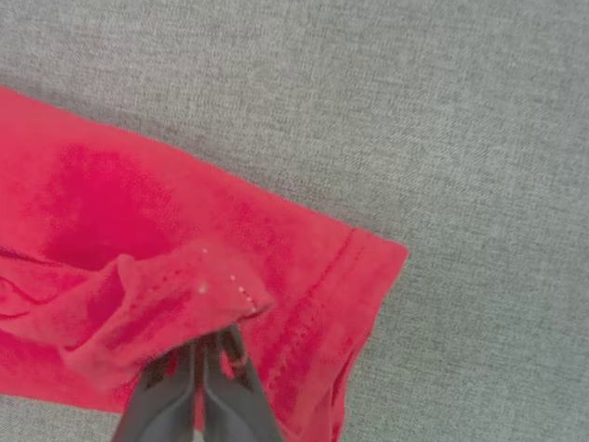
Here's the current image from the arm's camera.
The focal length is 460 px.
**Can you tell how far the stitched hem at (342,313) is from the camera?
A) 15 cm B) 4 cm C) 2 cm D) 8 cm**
A

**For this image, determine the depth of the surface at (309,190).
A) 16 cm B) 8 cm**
A

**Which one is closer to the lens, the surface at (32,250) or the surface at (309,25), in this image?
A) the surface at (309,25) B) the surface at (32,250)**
B

